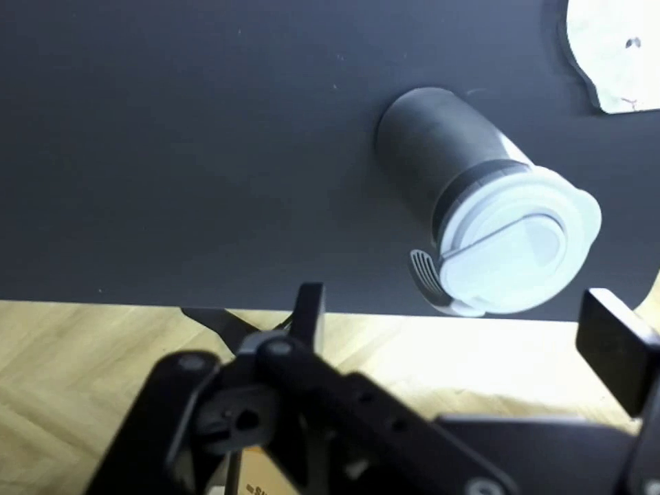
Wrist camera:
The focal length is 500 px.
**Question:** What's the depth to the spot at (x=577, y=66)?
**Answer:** 448 mm.

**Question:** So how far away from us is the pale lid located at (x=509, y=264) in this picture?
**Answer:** 270 mm.

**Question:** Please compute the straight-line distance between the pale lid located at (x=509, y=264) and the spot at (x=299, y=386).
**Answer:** 200 mm.

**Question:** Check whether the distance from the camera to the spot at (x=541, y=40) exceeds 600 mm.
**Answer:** No.

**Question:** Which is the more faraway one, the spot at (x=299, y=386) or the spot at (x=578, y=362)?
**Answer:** The spot at (x=578, y=362).

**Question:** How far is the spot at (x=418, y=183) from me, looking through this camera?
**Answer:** 334 mm.

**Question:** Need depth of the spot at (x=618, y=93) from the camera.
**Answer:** 455 mm.

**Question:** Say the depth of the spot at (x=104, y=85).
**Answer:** 445 mm.

